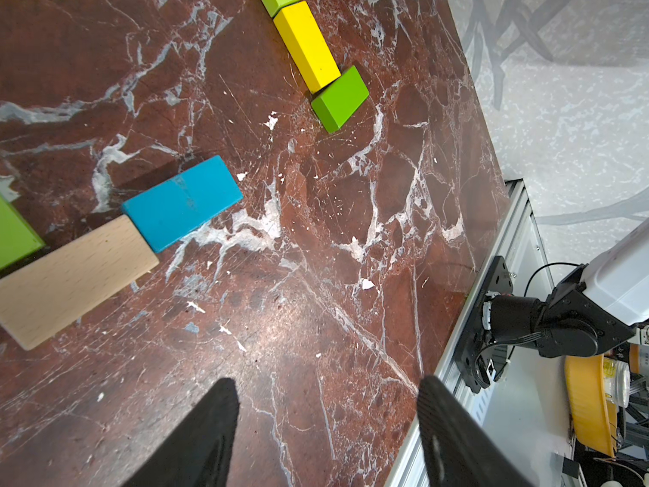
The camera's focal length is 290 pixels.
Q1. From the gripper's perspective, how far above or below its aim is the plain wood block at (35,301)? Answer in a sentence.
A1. The plain wood block at (35,301) is 0.6 cm up.

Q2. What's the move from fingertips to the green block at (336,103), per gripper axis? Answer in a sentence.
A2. It's 0.8 cm to the right, 6.4 cm up and 20.8 cm forward.

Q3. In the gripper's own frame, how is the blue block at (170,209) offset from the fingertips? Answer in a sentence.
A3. The hand-frame displacement from the fingertips to the blue block at (170,209) is 8.7 cm to the left, 2.4 cm up and 8.5 cm forward.

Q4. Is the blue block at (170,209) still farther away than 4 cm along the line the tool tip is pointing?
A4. yes

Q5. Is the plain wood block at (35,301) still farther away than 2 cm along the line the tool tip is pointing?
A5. yes

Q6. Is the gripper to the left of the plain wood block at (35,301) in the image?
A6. no

